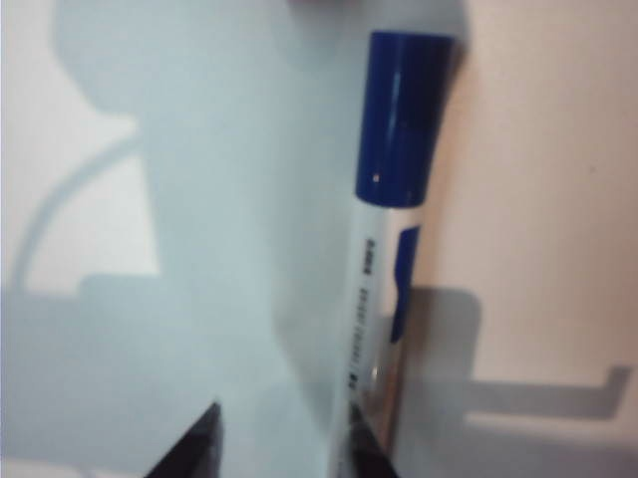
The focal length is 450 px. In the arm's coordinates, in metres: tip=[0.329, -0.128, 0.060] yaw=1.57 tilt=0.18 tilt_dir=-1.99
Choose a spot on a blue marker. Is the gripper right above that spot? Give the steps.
Blue marker: at (397, 209)
Where the gripper would land: (311, 338)
Error right in the image ≈ 0.019 m
Error up in the image ≈ 0.042 m
Image right, in the arm's axes = (cos(yaw), sin(yaw)) = (cos(1.57), sin(1.57)) = (0.001, 1.000)
Image up, in the arm's axes = (-sin(yaw), cos(yaw)) = (-1.000, 0.001)
Move = error right * image right + error up * image up = 0.019 * (0.001, 1.000) + 0.042 * (-1.000, 0.001) = (-0.042, 0.019) m
New position = tip + move = (0.329, -0.128) + (-0.042, 0.019) = (0.287, -0.109) m
Length of the move = sqrt((-0.042)^2 + 0.019^2) = 0.046 m
Lined up (within 0.02 m)? 0.046 >= 0.02, so no
